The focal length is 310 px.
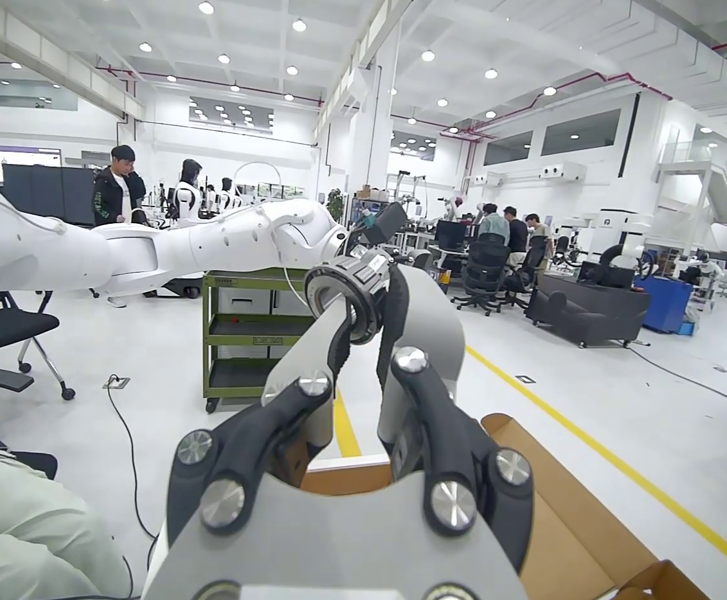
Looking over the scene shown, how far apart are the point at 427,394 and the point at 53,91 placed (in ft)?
30.28

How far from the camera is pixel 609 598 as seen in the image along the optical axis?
14.00 inches

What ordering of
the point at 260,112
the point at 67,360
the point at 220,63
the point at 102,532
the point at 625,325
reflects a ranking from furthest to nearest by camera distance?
1. the point at 260,112
2. the point at 220,63
3. the point at 625,325
4. the point at 67,360
5. the point at 102,532

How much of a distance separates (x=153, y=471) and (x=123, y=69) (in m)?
7.96

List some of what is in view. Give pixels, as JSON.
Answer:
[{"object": "ring bearing", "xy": [350, 292]}]

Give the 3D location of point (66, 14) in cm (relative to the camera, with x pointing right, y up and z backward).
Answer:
(-456.9, 439.1, -391.3)

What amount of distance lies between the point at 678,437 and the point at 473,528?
9.214 feet

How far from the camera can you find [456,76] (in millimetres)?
5345

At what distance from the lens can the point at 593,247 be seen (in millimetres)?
3115

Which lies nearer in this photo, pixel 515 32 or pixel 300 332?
pixel 300 332

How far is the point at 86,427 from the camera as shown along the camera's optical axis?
1371 mm

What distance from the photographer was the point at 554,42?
391.3cm

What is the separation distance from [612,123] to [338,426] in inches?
271.23

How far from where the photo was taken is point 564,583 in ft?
1.28

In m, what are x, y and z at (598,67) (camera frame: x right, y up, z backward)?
(3.486, 3.437, -4.224)

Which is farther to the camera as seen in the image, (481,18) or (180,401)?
(481,18)

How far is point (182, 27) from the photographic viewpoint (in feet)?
14.72

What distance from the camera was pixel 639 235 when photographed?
2.78m
